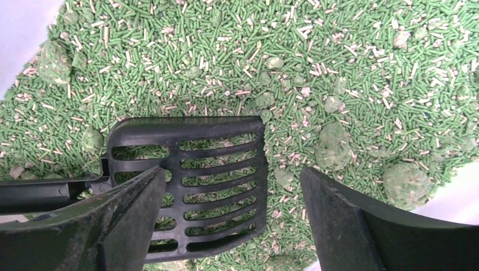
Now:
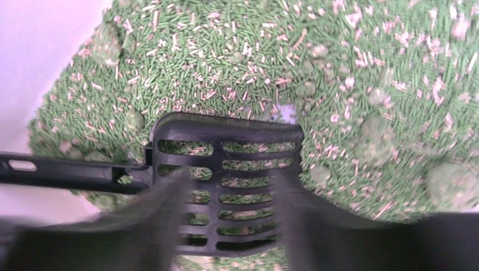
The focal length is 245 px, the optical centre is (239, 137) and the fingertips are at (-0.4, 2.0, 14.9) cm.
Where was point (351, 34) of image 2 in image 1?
[304, 46]
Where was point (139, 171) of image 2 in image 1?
[99, 184]
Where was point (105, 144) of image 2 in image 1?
[63, 165]
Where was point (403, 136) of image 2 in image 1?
[359, 140]
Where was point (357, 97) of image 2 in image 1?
[314, 106]
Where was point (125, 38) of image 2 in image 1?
[74, 55]
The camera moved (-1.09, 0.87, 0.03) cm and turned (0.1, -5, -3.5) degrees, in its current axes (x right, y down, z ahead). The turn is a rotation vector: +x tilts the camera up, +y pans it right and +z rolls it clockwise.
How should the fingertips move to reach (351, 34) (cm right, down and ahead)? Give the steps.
Match in image 1: (304, 46)
Lens distortion: small
Corrected for the turn = (304, 46) rotated by (-0.1, 5, 3.5) degrees = (333, 49)
Parallax in x = 333 - 351 = -18 px
Pixels from centre = 333 - 239 = 94 px
Depth = (focal length * move right - pixels from centre * move ahead) / parallax = (245 * (-1.09) - 94 * 0.03) / (-18) = (-267.05 - 2.82) / (-18) = -269.87 / (-18) = 15.0 cm
Right of the camera = (x - centre x) * depth / focal length = (351 - 239) * 15.0 / 245 = 6.9 cm
Down from the camera = (y - centre y) * depth / focal length = (34 - 137) * 15.0 / 245 = -6.3 cm
From the fingertips = (right, down, depth) - fingertips = (6.9, -6.3, 15.0) - (-0.4, 2.0, 14.9) = (7.3, -8.3, 0.1) cm
Between the fingers? no
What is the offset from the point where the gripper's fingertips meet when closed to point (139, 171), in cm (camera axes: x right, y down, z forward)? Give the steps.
Match in image 1: (99, 184)
Lens distortion: small
Corrected for the turn = (99, 184) rotated by (-0.1, 5, 3.5) degrees = (124, 175)
Parallax in x = 124 - 139 = -15 px
Pixels from centre = 124 - 239 = -115 px
Depth = (focal length * move right - pixels from centre * move ahead) / parallax = (245 * (-1.09) - (-115) * 0.03) / (-15) = (-267.05 - (-3.45)) / (-15) = -263.6 / (-15) = 17.6 cm
Right of the camera = (x - centre x) * depth / focal length = (139 - 239) * 17.6 / 245 = -7.2 cm
Down from the camera = (y - centre y) * depth / focal length = (171 - 137) * 17.6 / 245 = 2.4 cm
From the fingertips = (right, down, depth) - fingertips = (-7.2, 2.4, 17.6) - (-0.4, 2.0, 14.9) = (-6.8, 0.4, 2.7) cm
Between the fingers? no
